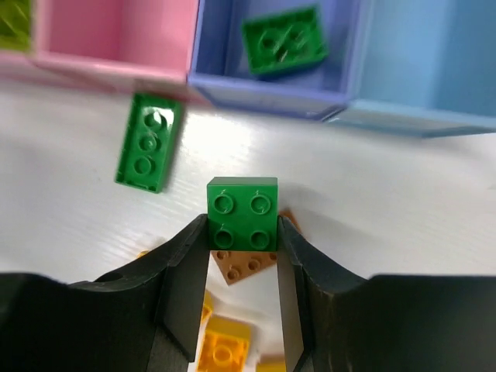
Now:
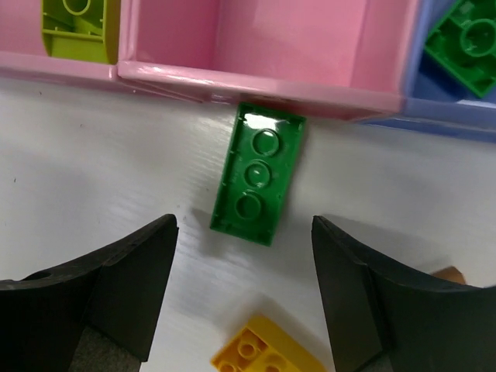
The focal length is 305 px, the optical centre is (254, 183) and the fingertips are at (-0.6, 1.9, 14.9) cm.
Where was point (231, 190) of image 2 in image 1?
[130, 154]
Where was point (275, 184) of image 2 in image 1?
[160, 150]
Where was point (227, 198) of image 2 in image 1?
[127, 160]
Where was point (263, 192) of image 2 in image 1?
[152, 155]
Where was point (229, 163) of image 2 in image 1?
[128, 135]
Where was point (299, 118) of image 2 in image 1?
[173, 104]
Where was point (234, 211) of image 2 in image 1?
[132, 170]
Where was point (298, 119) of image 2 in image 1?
[174, 105]
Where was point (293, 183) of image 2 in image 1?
[174, 150]
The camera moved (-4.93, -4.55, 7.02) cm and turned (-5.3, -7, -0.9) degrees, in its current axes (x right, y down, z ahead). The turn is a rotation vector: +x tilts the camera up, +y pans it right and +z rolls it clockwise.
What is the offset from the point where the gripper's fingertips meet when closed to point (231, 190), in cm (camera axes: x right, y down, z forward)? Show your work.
Same point in image 1: (130, 154)
Lens distortion: small
With the camera's turn undone = (130, 154) rotated by (5.3, 7, 0.9) degrees = (171, 125)
Disparity in y = 125 - 190 = -65 px
Pixels from centre = 125 - 183 = -58 px
Depth = (focal length * move down - pixels from centre * move ahead) / disparity = (305 * (-4.55) - (-58) * 7.02) / (-65) = (-1387.75 - (-407.16)) / (-65) = -980.59 / (-65) = 15.1 cm
Right of the camera = (x - centre x) * depth / focal length = (231 - 254) * 15.1 / 305 = -1.1 cm
Down from the camera = (y - centre y) * depth / focal length = (190 - 183) * 15.1 / 305 = 0.3 cm
Offset = (right, down, depth) - fingertips = (-1.1, 0.3, 15.1) - (-0.6, 1.9, 14.9) = (-0.5, -1.6, 0.2) cm
Between the fingers? maybe
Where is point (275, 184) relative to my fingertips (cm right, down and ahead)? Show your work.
Same point in image 1: (160, 150)
Lens distortion: small
With the camera's turn undone = (160, 150) rotated by (5.3, 7, 0.9) degrees = (199, 121)
Disparity in x = 199 - 275 = -76 px
Pixels from centre = 199 - 254 = -55 px
Depth = (focal length * move right - pixels from centre * move ahead) / disparity = (305 * (-4.93) - (-55) * 7.02) / (-76) = (-1503.65 - (-386.1)) / (-76) = -1117.55 / (-76) = 14.7 cm
Right of the camera = (x - centre x) * depth / focal length = (275 - 254) * 14.7 / 305 = 1.0 cm
Down from the camera = (y - centre y) * depth / focal length = (184 - 183) * 14.7 / 305 = 0.0 cm
Offset = (right, down, depth) - fingertips = (1.0, 0.0, 14.7) - (-0.6, 1.9, 14.9) = (1.6, -1.9, -0.2) cm
Between the fingers? maybe
